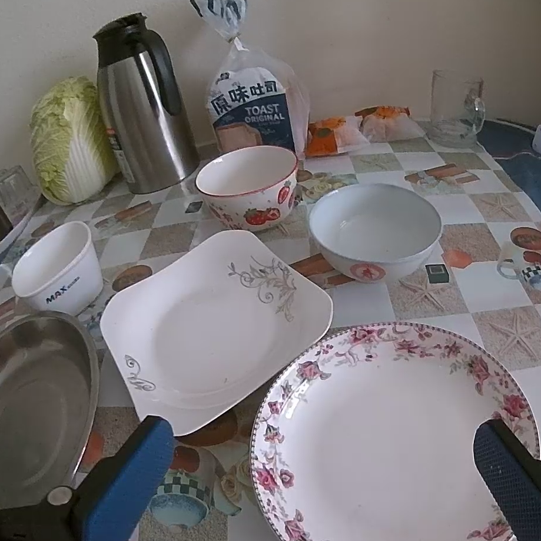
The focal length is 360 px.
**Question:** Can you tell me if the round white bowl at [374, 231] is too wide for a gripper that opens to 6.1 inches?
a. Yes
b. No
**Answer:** b.

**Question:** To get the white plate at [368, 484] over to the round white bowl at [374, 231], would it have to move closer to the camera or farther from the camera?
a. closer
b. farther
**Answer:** b.

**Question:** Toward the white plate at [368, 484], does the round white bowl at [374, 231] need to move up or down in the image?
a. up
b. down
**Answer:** b.

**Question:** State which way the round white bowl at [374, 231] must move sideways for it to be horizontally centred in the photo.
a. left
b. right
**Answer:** a.

